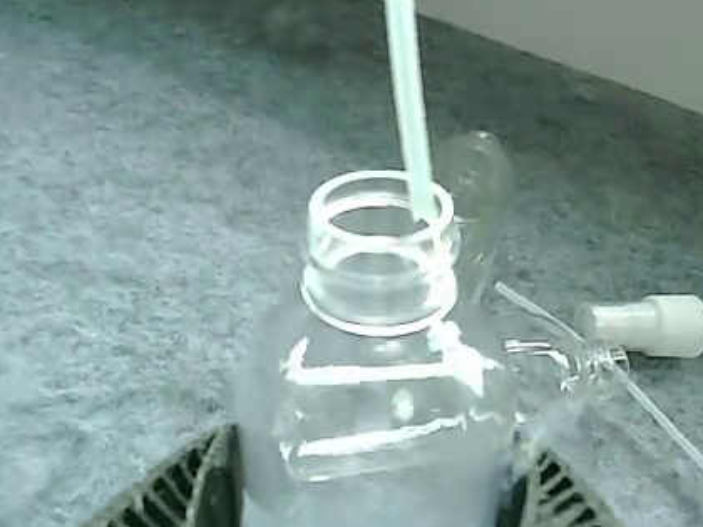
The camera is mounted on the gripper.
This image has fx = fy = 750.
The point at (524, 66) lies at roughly 44.6 centimetres from the camera.
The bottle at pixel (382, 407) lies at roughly 10.2 centimetres from the camera.
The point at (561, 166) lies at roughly 37.6 centimetres from the camera.
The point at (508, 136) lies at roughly 38.9 centimetres from the camera.
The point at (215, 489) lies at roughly 11.0 centimetres from the camera.
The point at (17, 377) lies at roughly 24.0 centimetres from the camera.
